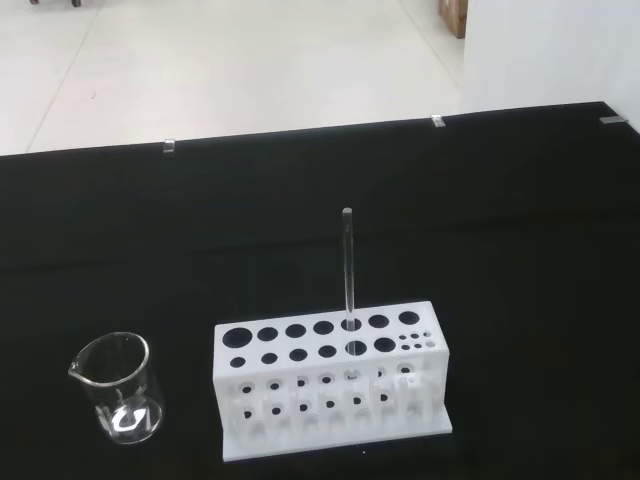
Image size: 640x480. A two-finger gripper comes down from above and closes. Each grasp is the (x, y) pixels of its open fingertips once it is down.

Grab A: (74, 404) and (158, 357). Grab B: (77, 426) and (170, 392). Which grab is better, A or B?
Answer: A

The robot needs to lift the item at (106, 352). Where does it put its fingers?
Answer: [[69, 399], [161, 360]]

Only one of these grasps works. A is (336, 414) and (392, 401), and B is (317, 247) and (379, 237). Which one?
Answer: B

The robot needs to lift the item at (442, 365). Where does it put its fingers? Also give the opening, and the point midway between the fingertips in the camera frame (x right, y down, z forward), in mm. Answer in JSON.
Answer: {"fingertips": [[324, 240], [361, 228]], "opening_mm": 36, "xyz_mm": [18, -5, 530]}

